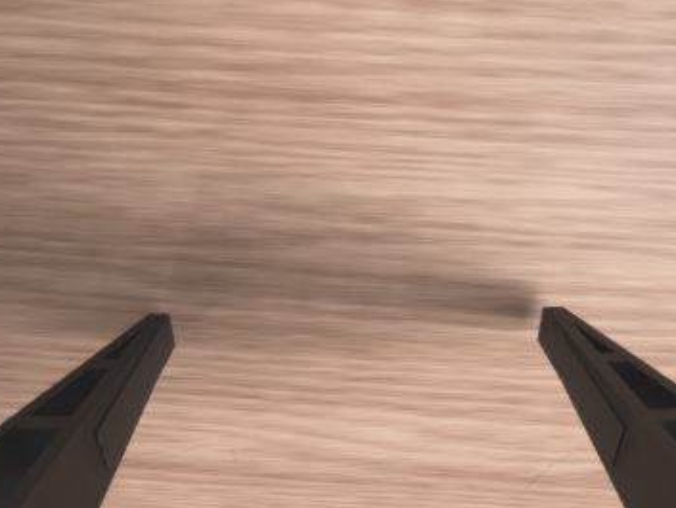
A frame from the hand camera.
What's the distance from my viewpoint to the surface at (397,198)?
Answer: 4.0 inches
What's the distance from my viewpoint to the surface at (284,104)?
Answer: 3.7 inches
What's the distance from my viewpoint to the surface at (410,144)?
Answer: 3.8 inches
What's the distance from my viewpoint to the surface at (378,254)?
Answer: 4.2 inches
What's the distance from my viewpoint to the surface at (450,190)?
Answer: 3.9 inches
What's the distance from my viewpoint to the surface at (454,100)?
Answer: 3.7 inches
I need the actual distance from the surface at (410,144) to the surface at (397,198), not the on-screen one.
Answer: 0.4 inches
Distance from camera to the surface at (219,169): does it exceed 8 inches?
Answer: No
